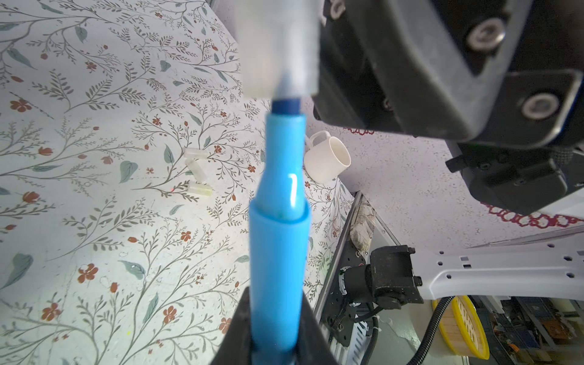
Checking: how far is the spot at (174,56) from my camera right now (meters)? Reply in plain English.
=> It's roughly 0.405 metres from the lens.
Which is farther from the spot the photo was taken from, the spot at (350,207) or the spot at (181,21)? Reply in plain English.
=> The more distant is the spot at (350,207).
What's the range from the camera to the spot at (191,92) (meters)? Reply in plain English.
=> About 0.393 metres.
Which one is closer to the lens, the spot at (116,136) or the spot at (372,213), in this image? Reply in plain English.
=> Should be the spot at (116,136).
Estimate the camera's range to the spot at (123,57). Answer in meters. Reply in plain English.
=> It's roughly 0.337 metres from the lens.
